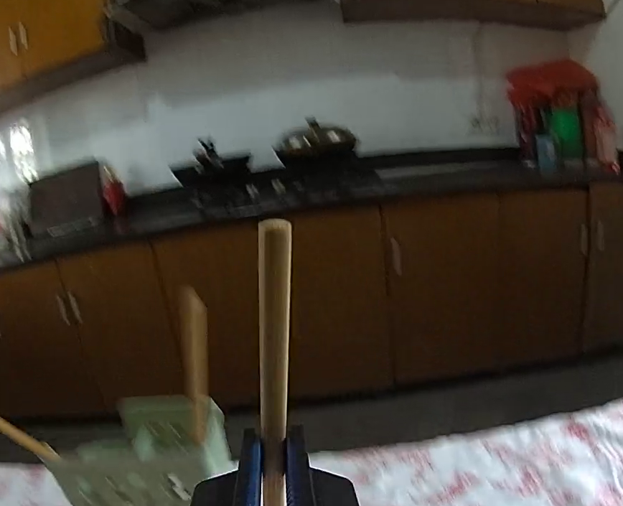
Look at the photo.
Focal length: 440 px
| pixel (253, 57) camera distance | 1.75 meters |
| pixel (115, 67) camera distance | 1.67 meters |
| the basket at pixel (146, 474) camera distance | 0.24 meters |
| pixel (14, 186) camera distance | 1.80 meters |
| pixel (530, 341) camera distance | 1.46 meters |
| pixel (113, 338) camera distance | 1.42 meters |
